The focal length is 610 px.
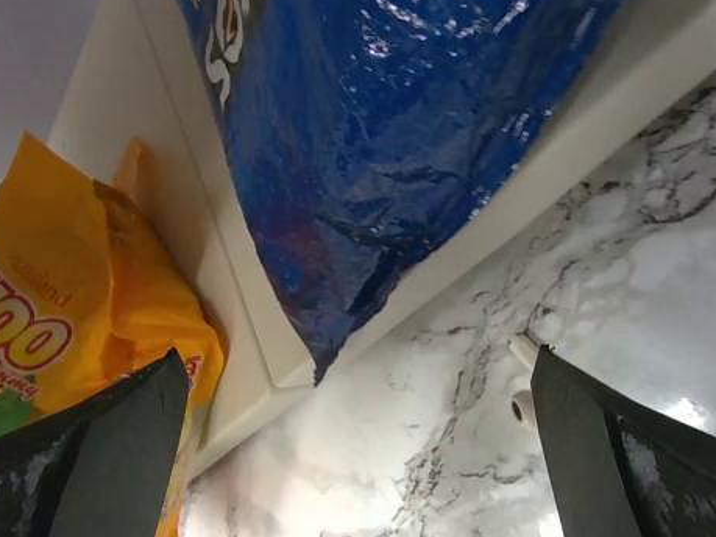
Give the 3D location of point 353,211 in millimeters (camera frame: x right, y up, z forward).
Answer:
(-1, 13, 143)

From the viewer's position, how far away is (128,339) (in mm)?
252

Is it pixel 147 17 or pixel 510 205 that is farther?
pixel 147 17

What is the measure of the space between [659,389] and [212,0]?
184mm

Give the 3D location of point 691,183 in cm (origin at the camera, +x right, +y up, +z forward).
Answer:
(8.3, 2.1, 14.8)

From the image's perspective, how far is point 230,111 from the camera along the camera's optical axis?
0.210 meters

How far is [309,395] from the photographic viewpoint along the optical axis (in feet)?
0.879

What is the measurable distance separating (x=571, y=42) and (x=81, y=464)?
0.348 ft

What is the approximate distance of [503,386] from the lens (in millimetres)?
193

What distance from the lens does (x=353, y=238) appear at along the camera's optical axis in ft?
0.497

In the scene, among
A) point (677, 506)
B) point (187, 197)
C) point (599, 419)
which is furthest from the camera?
point (187, 197)

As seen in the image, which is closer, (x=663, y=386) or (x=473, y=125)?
(x=473, y=125)

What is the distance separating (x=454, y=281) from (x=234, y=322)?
100mm

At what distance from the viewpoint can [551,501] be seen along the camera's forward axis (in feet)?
0.597

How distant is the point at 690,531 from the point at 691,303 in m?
0.092

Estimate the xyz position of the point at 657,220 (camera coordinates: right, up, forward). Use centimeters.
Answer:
(7.7, 1.2, 15.5)

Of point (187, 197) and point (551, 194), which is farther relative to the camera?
point (187, 197)

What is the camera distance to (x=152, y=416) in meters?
0.128

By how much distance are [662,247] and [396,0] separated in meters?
0.096

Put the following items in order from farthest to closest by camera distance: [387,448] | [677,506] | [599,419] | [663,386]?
[387,448]
[663,386]
[599,419]
[677,506]

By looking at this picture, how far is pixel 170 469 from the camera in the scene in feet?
0.455

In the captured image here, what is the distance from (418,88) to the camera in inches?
4.35
